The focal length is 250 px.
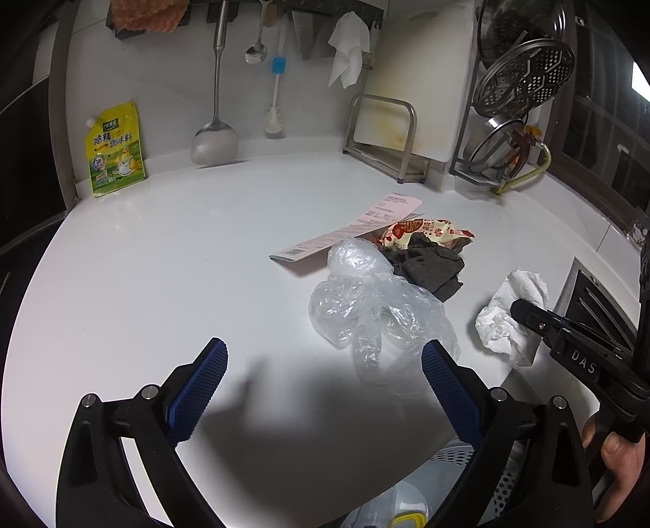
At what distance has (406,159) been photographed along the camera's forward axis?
17.13 inches

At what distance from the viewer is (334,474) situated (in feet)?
0.348

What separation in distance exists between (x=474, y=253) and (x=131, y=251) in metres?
0.441

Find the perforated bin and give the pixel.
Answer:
(503,486)

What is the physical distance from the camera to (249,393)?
0.139 meters

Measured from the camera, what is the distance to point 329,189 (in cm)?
39.6

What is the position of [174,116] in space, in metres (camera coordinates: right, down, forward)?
(-0.304, -0.314, 0.362)

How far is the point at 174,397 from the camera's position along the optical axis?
6.4 centimetres

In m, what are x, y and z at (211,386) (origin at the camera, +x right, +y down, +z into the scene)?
(-0.048, 0.049, 0.090)

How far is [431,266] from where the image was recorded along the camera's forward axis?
0.711 ft

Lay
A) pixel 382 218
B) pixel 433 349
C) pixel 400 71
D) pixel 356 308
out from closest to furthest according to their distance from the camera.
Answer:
pixel 433 349 → pixel 356 308 → pixel 382 218 → pixel 400 71

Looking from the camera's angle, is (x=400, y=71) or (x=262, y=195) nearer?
(x=262, y=195)

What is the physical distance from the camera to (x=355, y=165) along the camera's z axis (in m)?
0.529

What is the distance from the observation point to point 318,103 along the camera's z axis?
49.5 cm

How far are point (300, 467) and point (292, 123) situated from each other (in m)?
0.608

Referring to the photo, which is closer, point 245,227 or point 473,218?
point 245,227

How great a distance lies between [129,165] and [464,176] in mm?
700

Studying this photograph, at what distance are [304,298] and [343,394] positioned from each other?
0.089 metres

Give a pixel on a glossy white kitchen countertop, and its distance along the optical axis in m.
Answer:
(171, 260), 0.223 m
